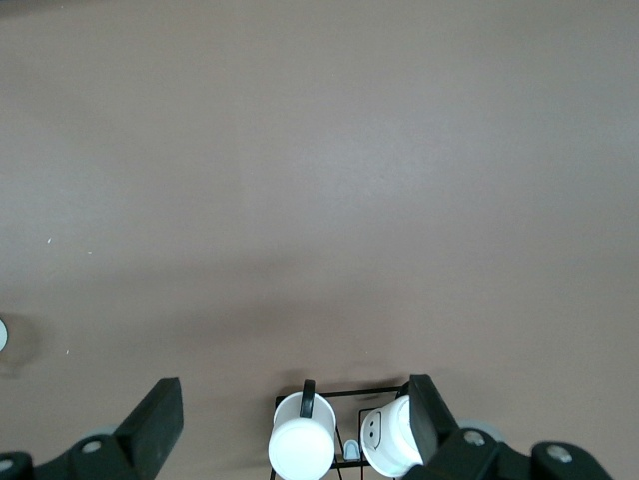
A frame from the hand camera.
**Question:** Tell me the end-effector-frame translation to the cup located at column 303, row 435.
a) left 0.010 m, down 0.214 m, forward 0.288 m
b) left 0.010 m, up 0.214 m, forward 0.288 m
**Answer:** a

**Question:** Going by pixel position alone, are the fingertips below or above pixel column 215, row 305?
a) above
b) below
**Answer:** b

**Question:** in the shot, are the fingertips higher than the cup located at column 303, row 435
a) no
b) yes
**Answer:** b

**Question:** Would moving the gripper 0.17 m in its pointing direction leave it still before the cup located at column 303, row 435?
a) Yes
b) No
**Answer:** a

